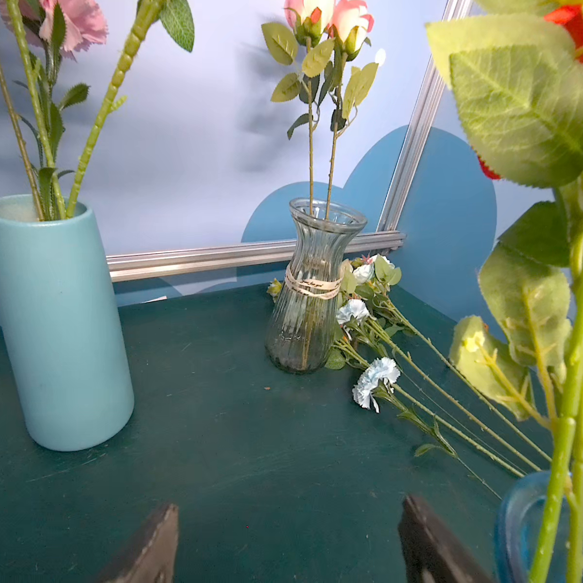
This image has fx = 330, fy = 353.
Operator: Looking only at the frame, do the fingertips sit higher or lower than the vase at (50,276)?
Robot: Lower
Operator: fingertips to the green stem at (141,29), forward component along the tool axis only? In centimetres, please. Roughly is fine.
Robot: 16 cm
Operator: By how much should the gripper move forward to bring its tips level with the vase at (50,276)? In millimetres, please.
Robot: 158 mm
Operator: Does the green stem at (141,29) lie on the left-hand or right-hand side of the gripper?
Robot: Left
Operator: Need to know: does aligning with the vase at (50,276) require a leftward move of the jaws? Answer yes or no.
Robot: Yes
